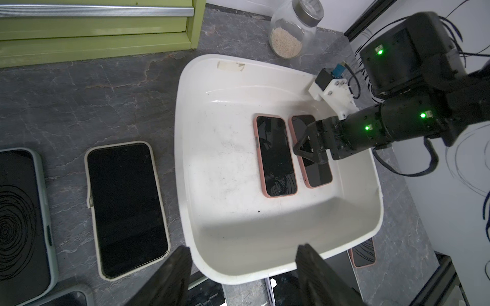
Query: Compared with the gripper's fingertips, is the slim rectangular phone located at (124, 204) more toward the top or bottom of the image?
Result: top
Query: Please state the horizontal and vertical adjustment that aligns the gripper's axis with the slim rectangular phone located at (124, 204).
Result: 0.150 m to the left / 0.063 m down
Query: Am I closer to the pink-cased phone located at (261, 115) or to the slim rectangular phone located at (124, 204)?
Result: slim rectangular phone
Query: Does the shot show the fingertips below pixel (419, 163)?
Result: yes
